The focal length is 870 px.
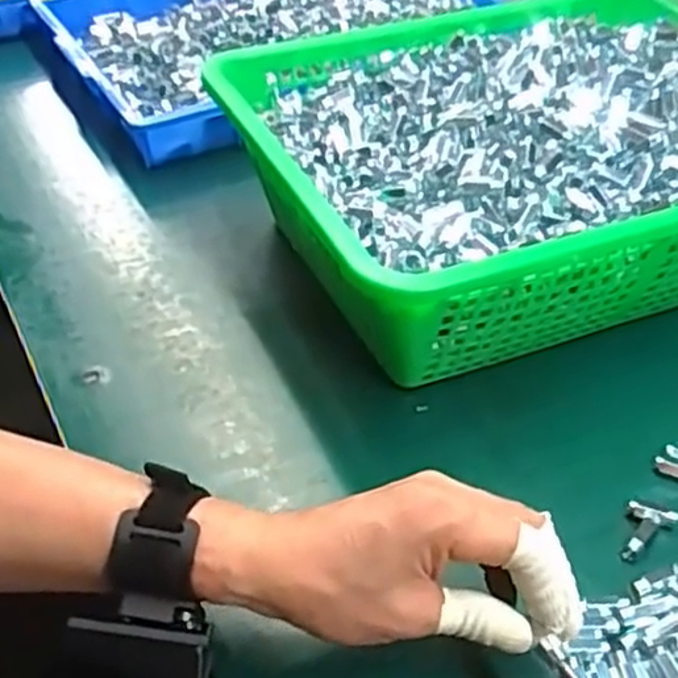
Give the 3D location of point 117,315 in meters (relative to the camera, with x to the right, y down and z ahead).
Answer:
(-0.153, -0.012, 0.620)

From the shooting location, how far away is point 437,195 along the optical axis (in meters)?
0.57

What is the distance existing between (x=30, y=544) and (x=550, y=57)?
1.629ft

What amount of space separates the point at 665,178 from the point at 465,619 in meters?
0.34

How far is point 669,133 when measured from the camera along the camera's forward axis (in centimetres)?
60.0

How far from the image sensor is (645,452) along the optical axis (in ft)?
1.68

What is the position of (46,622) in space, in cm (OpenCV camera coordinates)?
(-44.1, 43.0, 127.2)

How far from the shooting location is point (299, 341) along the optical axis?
59.6cm

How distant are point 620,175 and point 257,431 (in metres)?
0.29

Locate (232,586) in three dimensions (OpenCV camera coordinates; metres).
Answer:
(-0.046, 0.107, 0.362)

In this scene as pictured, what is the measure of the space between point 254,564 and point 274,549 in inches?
0.41

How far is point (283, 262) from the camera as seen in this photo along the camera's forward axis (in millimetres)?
666

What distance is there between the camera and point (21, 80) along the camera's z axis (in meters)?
0.94

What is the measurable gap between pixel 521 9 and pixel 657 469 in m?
0.41

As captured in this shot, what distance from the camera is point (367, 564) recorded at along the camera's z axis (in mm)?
350

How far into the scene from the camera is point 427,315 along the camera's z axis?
0.49 m

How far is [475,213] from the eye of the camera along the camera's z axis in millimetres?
555
